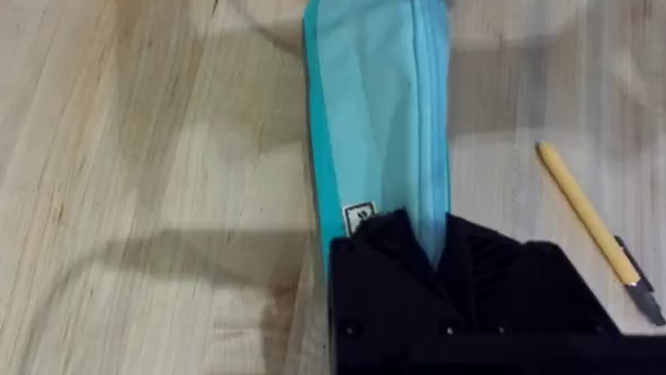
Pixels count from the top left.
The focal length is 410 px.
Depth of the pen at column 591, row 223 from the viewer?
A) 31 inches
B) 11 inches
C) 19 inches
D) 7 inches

B)

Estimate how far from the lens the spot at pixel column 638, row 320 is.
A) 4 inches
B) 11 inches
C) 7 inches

B)

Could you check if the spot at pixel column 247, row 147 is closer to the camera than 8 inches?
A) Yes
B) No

B)

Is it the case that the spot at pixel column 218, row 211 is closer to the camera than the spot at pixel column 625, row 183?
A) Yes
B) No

A)

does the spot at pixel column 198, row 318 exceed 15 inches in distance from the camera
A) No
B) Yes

A)

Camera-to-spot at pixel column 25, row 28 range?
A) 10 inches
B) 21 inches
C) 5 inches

A)

